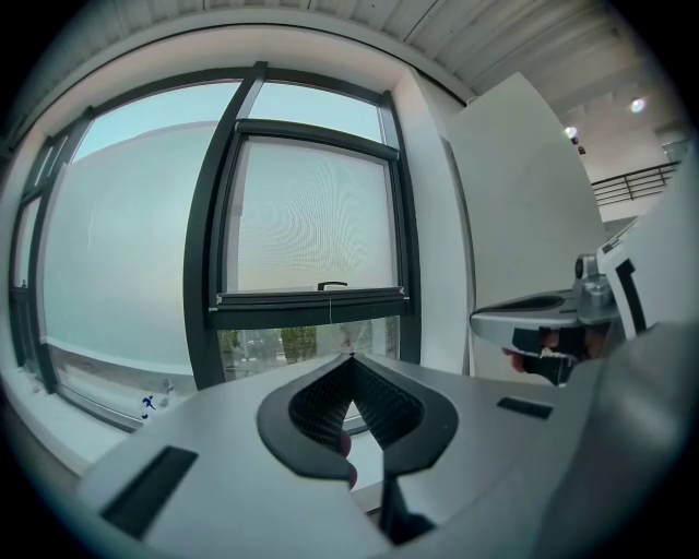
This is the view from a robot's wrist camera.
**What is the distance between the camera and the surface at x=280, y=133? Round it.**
Around 57cm.

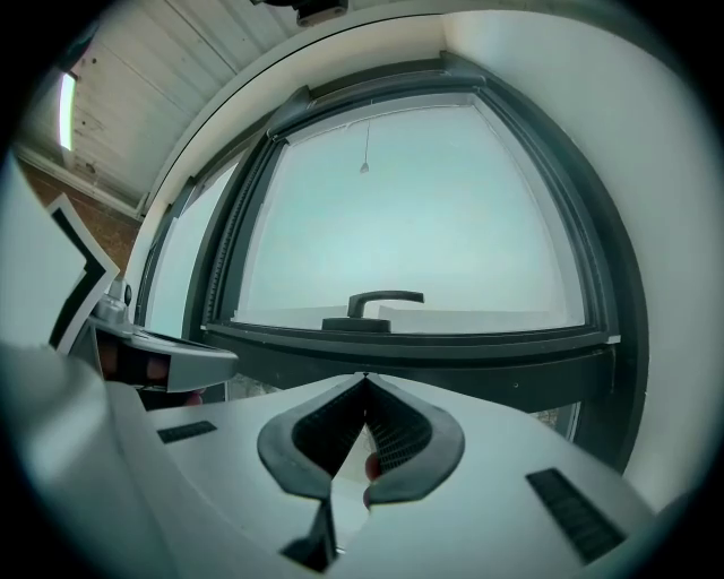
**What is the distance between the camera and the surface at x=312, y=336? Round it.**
Around 25cm.

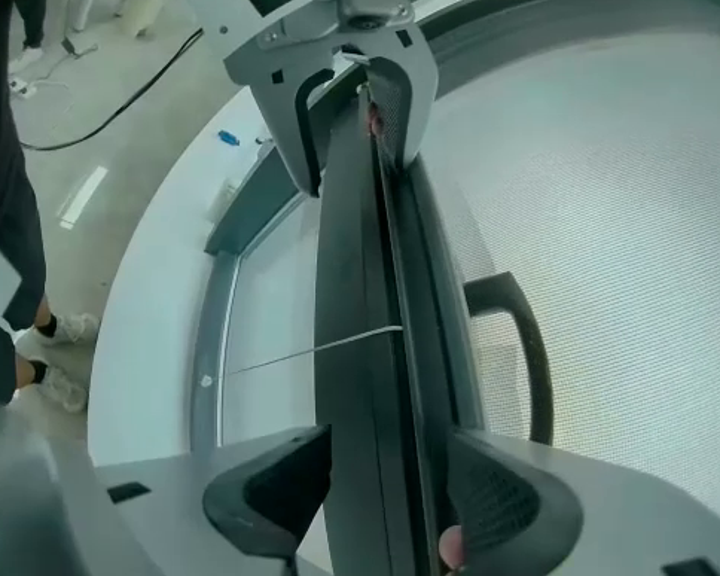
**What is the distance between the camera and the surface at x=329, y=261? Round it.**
Around 17cm.

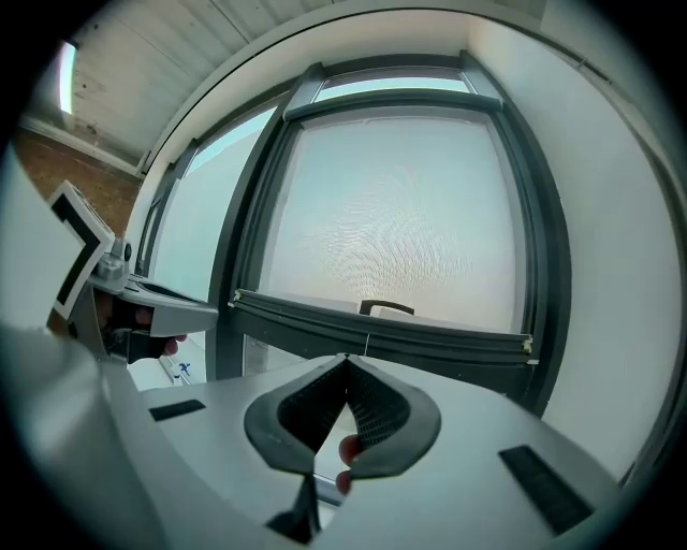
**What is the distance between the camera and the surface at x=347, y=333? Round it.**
Around 34cm.

